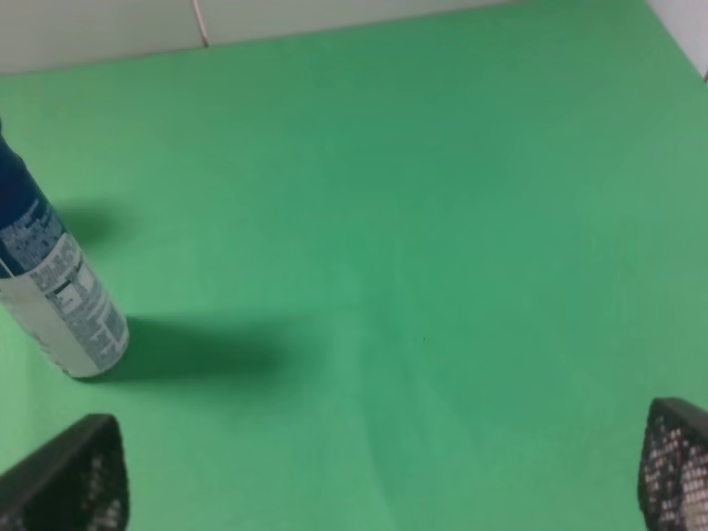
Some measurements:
Query: Now find how far the bottle at pixel (50, 282) is from point (529, 355). (Unit: centimetres) Format: JSON
Result: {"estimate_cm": 27.3}
Query: Determine whether the bottle at pixel (50, 282) is positioned at a distance of less than 20 cm from the camera. Format: JSON
Result: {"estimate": false}
Query: What's the range from the camera to point (254, 263), in centimetres? Format: JSON
Result: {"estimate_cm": 46.8}
Query: Please identify which of point (62, 298) and point (426, 274) is nearest the camera. Format: JSON
Result: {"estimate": "point (62, 298)"}
Query: Work out how far point (579, 277) is from the camera's viewpoint. (Unit: centimetres) Format: JSON
Result: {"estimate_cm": 44.1}
